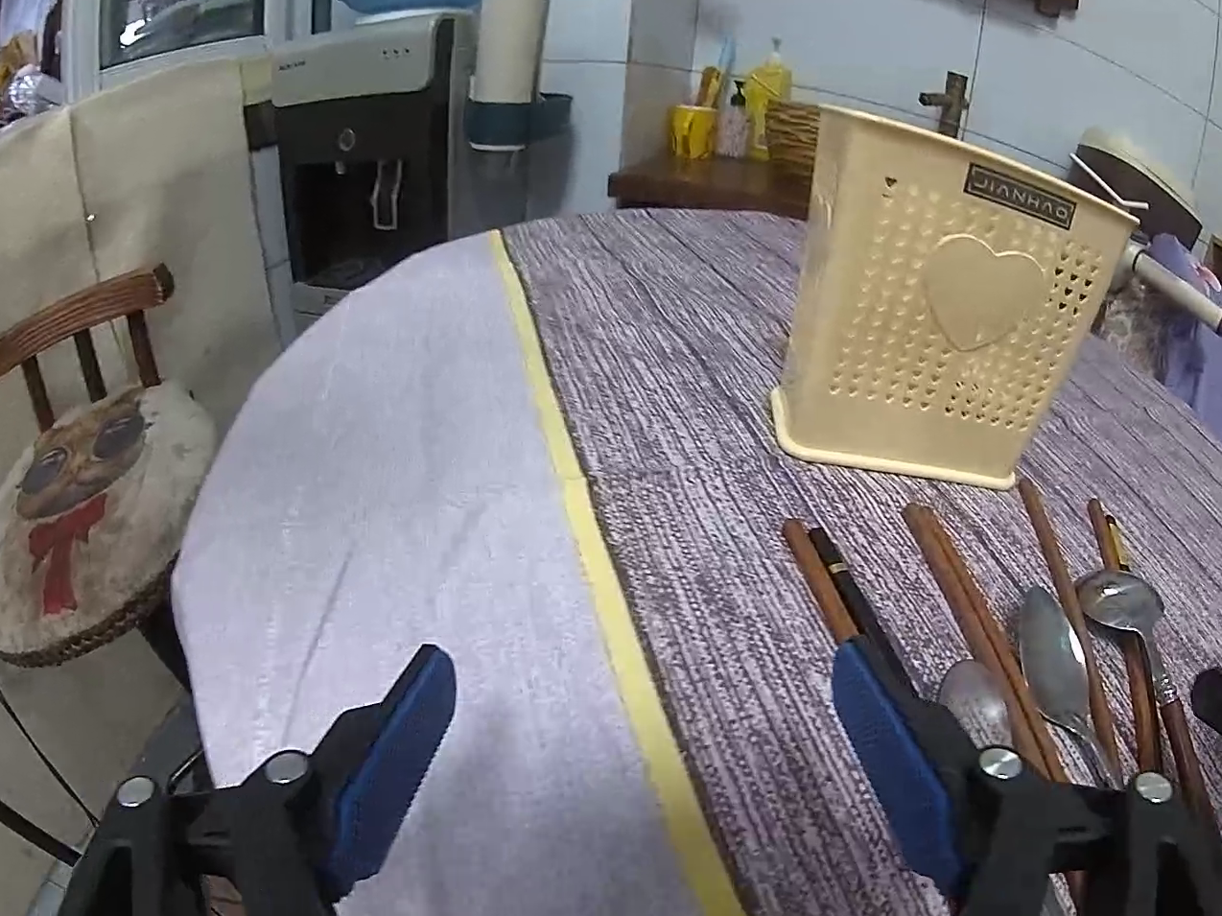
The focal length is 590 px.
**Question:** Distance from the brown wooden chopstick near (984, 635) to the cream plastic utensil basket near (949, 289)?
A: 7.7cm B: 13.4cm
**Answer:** B

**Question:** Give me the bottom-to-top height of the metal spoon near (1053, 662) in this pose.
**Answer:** 1.8cm

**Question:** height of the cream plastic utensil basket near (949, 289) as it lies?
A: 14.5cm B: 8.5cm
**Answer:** A

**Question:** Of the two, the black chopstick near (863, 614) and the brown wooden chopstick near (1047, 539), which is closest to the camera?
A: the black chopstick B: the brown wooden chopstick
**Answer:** A

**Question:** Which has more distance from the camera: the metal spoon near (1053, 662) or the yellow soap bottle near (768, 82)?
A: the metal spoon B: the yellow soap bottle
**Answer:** B

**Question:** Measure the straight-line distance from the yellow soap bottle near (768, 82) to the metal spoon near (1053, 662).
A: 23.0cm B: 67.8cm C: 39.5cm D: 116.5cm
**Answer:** D

